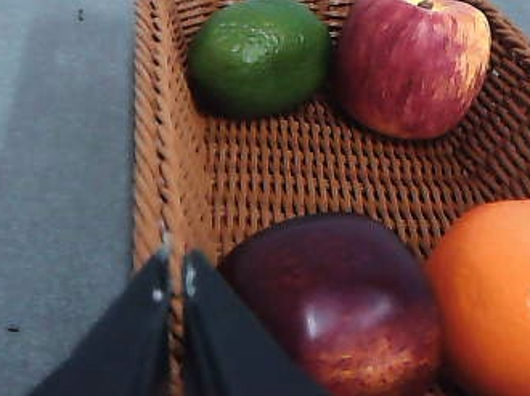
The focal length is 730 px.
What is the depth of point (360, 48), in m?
0.35
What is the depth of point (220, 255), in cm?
28.5
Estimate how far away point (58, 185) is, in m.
0.32
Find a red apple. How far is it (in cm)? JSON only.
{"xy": [413, 48], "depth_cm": 33.2}
